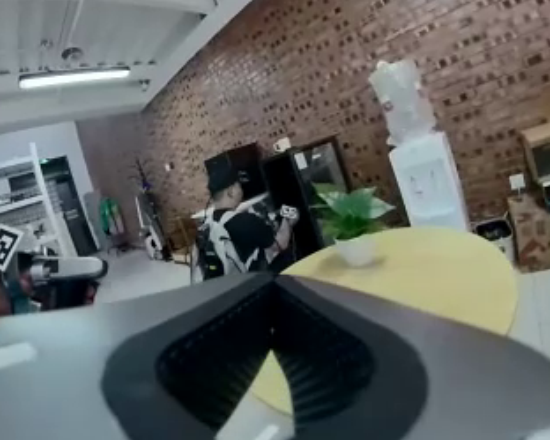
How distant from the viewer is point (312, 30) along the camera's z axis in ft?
6.686

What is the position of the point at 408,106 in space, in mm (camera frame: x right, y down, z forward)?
(856, -681, 1479)

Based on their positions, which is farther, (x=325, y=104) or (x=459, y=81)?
(x=325, y=104)

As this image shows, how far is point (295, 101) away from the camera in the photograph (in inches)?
96.86

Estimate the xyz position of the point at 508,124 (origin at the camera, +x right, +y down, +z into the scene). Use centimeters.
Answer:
(170.0, -57.8, 147.7)

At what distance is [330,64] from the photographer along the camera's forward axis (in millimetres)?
2085

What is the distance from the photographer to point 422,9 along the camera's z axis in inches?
57.31

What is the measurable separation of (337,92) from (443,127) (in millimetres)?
961

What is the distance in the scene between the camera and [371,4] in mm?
1646

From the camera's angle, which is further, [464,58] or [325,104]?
[325,104]

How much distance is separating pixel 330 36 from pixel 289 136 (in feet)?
3.550

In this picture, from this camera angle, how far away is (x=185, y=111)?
356.8cm

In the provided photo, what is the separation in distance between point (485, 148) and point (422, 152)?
27.85 inches

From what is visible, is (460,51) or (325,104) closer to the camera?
(460,51)

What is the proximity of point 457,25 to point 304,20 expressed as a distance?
138.3 centimetres

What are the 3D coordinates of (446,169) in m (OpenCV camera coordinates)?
(1.025, -0.250, 1.421)

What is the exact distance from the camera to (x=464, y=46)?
1419 millimetres

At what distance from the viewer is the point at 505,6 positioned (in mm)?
1111

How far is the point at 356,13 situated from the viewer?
174.6 centimetres

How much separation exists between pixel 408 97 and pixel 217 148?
2558 mm

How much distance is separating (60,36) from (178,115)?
197.2 cm
